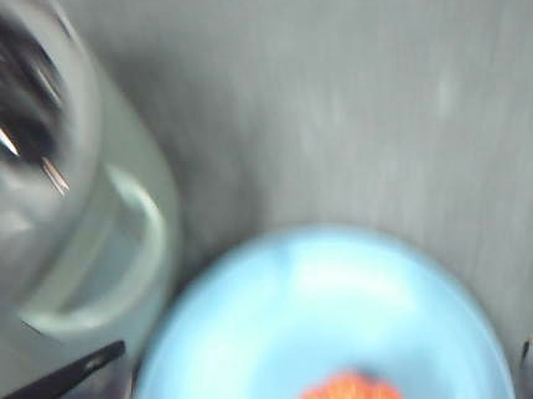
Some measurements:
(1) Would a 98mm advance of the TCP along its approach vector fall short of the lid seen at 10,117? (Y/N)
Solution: Y
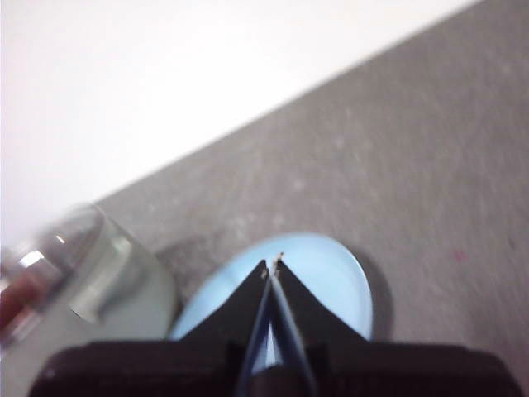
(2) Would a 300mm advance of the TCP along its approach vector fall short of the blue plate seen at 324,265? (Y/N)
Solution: N
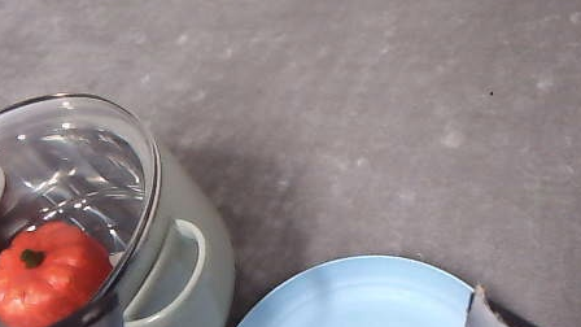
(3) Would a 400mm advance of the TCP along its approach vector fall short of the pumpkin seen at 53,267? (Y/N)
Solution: N
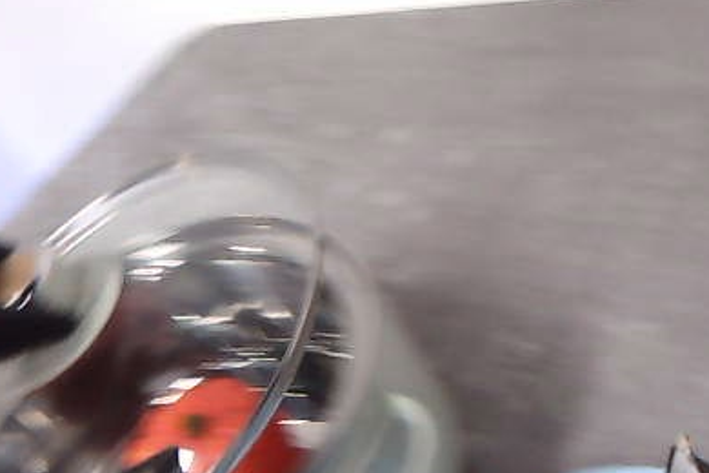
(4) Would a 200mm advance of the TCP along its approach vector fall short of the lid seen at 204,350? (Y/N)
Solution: Y
